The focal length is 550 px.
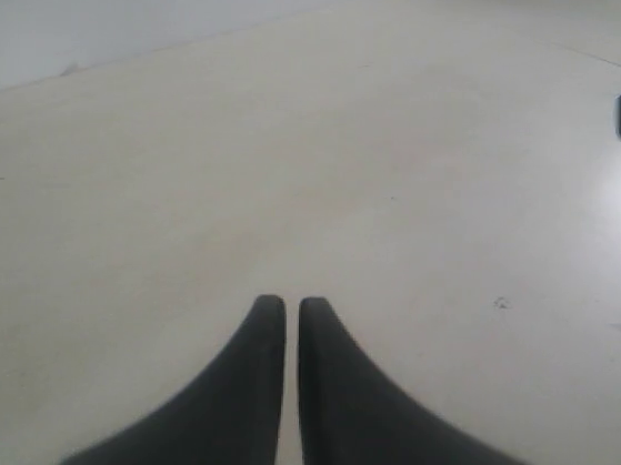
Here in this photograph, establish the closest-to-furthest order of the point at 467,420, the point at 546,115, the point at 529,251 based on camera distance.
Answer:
the point at 467,420
the point at 529,251
the point at 546,115

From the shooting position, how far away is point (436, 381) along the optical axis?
33.2 centimetres

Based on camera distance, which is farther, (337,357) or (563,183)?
(563,183)

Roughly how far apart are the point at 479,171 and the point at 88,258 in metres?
0.350

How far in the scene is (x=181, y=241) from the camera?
0.404 meters

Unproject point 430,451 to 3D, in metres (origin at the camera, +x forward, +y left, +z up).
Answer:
(0.062, -0.013, -0.024)

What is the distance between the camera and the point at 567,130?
23.41 inches

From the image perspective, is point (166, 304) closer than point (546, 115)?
Yes

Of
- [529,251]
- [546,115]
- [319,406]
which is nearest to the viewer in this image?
[319,406]

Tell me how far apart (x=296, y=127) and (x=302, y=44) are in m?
0.220

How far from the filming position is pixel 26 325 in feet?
1.072

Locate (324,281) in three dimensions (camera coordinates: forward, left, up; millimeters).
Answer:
(387, -10, -34)

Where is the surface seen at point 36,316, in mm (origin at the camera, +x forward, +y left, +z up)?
(332, 166, -51)

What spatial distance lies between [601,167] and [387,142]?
209 mm

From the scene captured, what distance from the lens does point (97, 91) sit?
568 millimetres

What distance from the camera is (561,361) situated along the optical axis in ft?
1.155

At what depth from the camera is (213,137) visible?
520mm

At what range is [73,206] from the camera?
0.414 m

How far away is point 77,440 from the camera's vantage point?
0.279 m

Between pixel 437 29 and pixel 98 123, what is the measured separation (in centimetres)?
52.5

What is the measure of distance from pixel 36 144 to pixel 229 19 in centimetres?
34.5

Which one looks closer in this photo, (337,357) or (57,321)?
(337,357)
